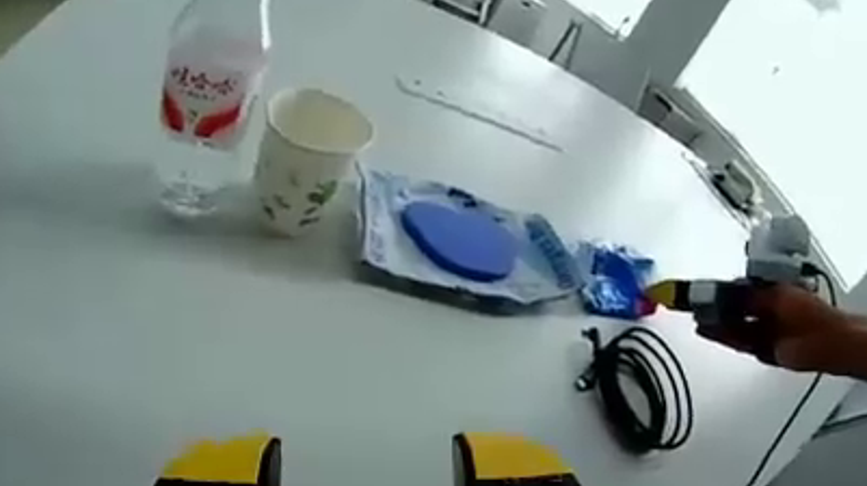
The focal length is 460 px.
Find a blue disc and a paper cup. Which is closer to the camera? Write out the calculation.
Blue disc: at (468, 243), depth ≈ 35.7 cm
Paper cup: at (318, 132), depth ≈ 29.9 cm
Depths: 29.9 < 35.7
Closer to the camera: paper cup
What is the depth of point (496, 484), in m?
0.07
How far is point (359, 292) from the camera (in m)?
0.29
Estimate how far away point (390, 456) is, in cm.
22.1
